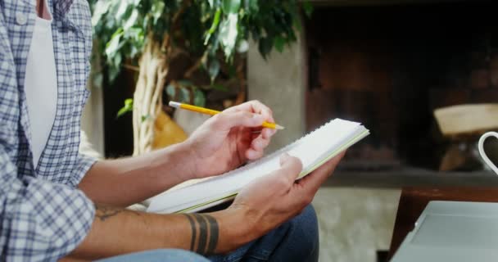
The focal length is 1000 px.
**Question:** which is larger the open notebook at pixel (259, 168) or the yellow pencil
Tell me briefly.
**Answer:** The open notebook, at its longest.

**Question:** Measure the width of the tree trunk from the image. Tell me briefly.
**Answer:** Close to 0.07 m.

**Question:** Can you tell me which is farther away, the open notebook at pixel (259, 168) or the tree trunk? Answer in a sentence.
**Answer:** I think the tree trunk.

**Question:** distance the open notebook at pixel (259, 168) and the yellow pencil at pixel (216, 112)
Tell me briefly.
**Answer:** approx 0.16 m

